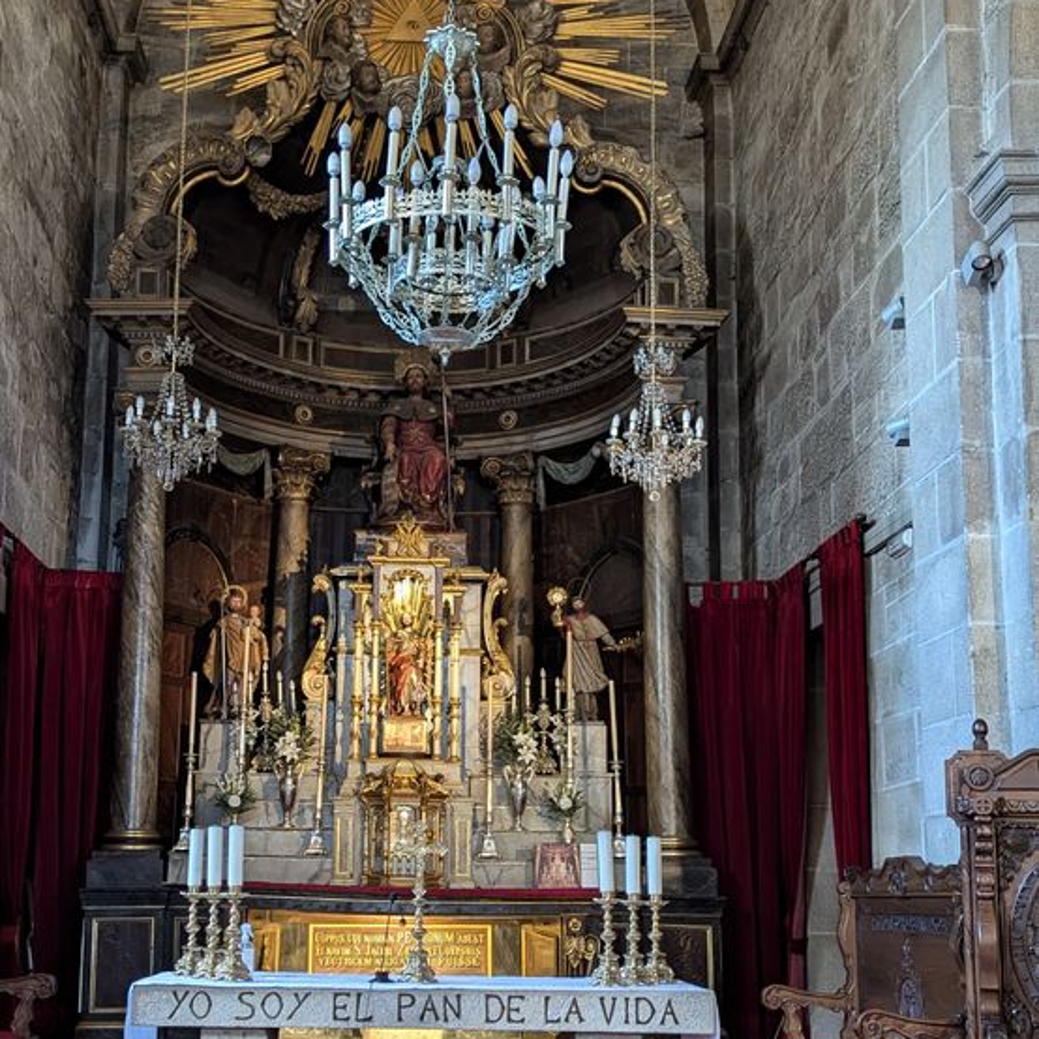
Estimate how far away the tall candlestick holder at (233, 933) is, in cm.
615.6
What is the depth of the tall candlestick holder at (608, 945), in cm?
607.2
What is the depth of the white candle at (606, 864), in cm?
594.5
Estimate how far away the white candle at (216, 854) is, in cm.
609.0
